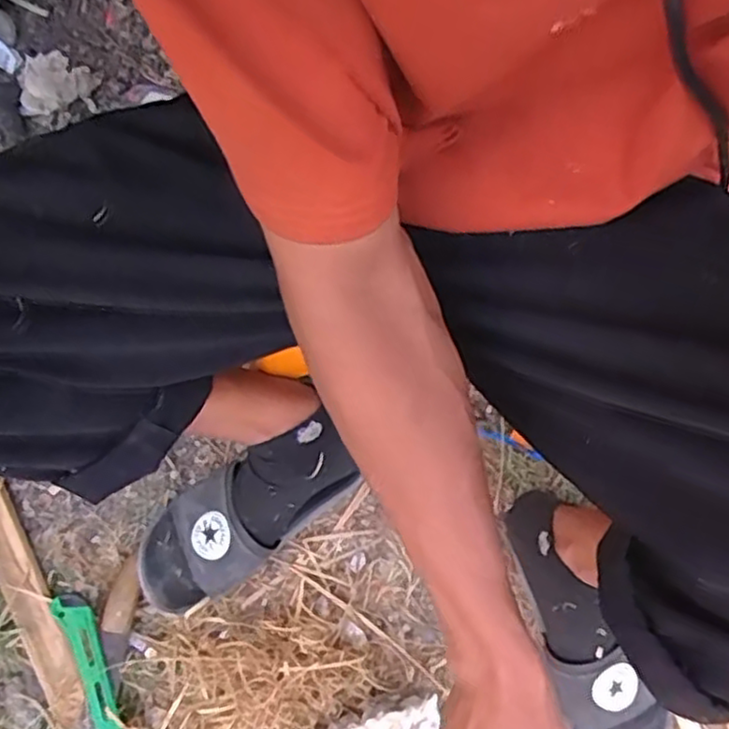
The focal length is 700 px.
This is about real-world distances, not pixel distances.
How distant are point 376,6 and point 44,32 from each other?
2.564 feet

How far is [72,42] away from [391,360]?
2.433 ft

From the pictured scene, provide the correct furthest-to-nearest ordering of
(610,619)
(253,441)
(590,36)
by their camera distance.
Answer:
1. (253,441)
2. (610,619)
3. (590,36)

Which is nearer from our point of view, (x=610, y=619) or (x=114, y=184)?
(x=114, y=184)

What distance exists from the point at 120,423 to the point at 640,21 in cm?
38.4

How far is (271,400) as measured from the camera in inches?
22.58

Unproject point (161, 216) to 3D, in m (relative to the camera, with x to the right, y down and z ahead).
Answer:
(-0.117, -0.084, 0.400)

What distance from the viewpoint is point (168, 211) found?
402mm

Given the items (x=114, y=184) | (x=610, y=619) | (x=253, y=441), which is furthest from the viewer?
(x=253, y=441)

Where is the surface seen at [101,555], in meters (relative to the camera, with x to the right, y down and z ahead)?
(-0.264, 0.192, 0.674)

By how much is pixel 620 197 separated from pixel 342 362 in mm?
173

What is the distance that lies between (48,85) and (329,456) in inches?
22.38

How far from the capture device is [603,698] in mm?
625

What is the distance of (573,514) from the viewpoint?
0.600 metres

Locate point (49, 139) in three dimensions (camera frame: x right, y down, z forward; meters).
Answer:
(-0.192, -0.135, 0.420)

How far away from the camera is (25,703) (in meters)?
0.623

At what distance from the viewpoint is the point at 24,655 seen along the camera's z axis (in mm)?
635

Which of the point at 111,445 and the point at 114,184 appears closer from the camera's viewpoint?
the point at 114,184

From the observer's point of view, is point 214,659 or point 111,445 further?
point 214,659

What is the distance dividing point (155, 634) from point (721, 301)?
22.23 inches

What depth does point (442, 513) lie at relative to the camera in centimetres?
35.2

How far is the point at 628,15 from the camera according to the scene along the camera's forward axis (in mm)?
262

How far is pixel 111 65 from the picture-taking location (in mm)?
845
